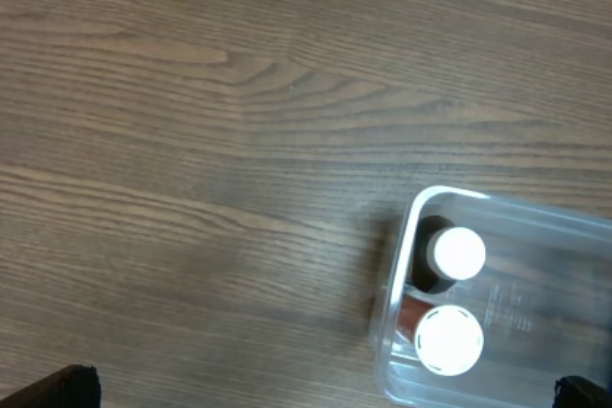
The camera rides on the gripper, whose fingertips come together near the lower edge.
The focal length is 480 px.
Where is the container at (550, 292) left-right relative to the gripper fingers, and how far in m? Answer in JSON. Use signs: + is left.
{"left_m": -0.185}
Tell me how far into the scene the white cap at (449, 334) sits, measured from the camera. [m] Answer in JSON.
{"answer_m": 0.233}
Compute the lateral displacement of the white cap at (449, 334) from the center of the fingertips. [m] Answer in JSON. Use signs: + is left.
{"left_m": -0.062}
